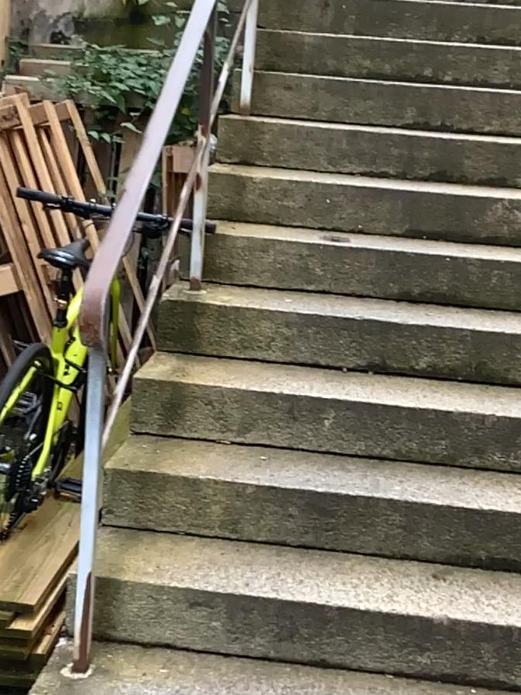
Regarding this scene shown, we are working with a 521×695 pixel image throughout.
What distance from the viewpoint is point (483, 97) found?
4.87 m

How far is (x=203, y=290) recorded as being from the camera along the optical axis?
388cm

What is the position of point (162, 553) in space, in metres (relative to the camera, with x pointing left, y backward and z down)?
(0.24, -3.08, 0.51)

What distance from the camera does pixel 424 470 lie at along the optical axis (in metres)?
3.34

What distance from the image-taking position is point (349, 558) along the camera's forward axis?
10.2 feet

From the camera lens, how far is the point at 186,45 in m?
3.56

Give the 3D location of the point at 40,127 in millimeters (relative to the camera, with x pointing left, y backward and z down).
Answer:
(808, -4585, -808)

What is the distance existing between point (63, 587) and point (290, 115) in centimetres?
244

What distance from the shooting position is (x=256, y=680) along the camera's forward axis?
2834mm

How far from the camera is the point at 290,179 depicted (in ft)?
14.4

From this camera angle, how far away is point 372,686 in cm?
282

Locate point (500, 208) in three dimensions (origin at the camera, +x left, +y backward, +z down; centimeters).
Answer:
(-83, -430, -48)

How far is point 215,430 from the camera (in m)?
3.44
